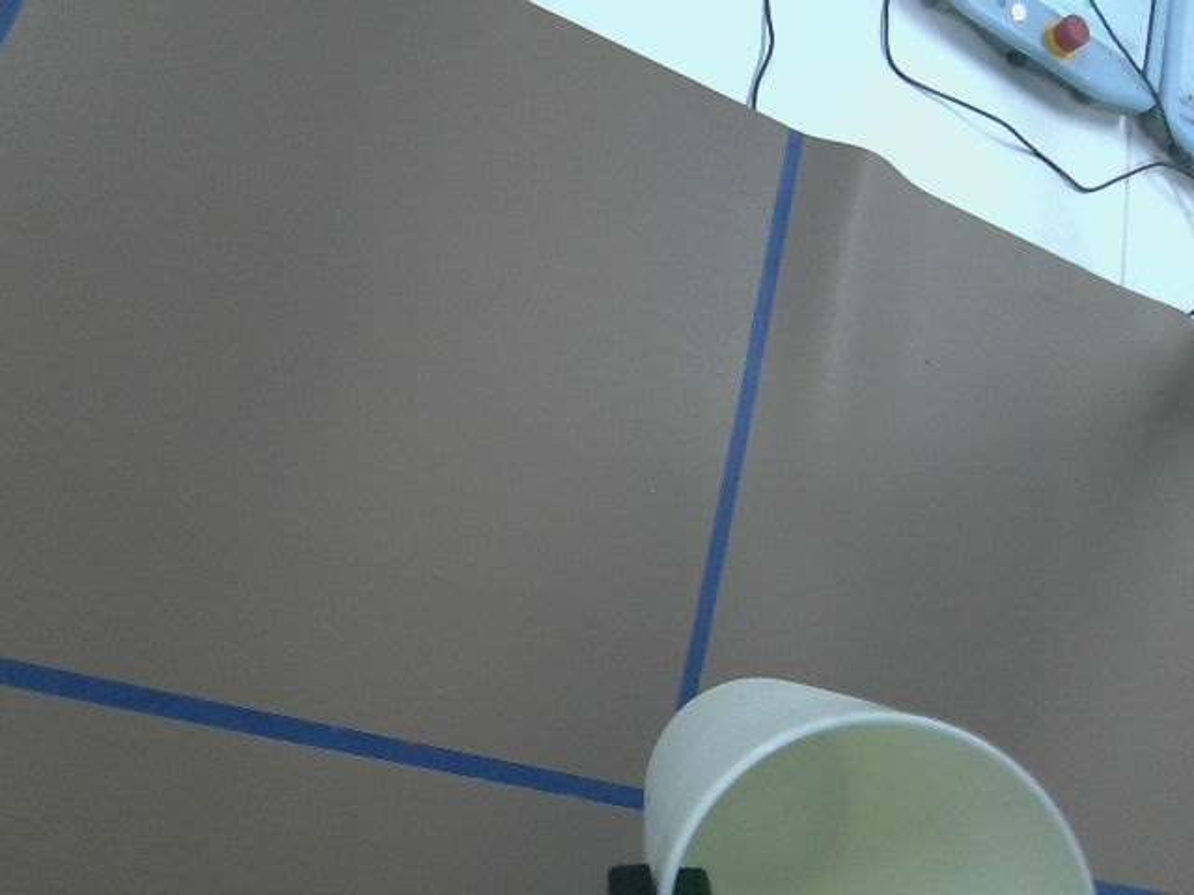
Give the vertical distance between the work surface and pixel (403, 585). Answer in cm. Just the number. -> 0.0
